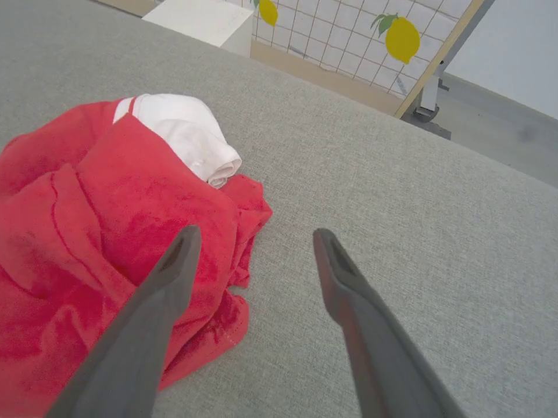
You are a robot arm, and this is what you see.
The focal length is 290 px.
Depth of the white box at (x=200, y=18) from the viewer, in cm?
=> 69.7 cm
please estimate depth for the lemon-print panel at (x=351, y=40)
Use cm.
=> 71.3 cm
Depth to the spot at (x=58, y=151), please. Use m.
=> 0.157 m
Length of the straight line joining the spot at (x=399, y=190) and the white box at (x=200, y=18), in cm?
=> 70.4 cm
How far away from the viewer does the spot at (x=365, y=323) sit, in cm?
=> 7.5 cm
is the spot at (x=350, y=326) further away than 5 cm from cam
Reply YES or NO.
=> YES
